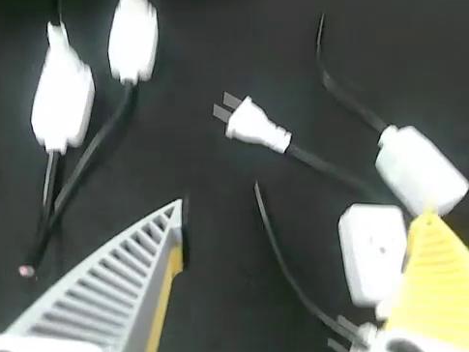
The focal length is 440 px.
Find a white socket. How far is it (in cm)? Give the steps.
Pixel: (371, 251)
Edge pixels: (368, 204), (382, 300)
Size in pixels = √((382 - 368)² + (300 - 204)²) = 97 px
Physical size ≈ 4.8 cm
Distance = focal length · physical size / size in pixels = 440 · 4.8 / 97 = 21.8 cm
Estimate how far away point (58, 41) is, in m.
0.27
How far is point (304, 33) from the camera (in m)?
0.33
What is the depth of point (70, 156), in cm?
26.2
